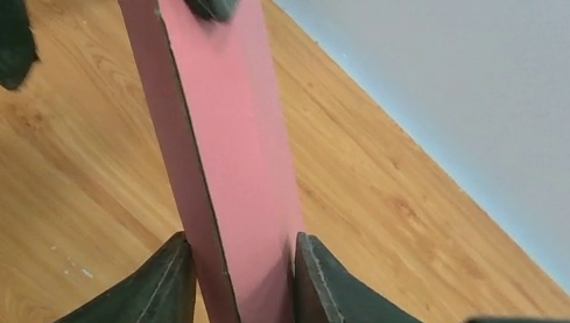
the paper box at <219, 123> range from camera: 0.113 m
3D distance between the point at <245, 225> and the paper box at <219, 123>: 0.026 m
the point at <245, 225> distance to camera: 0.120 m
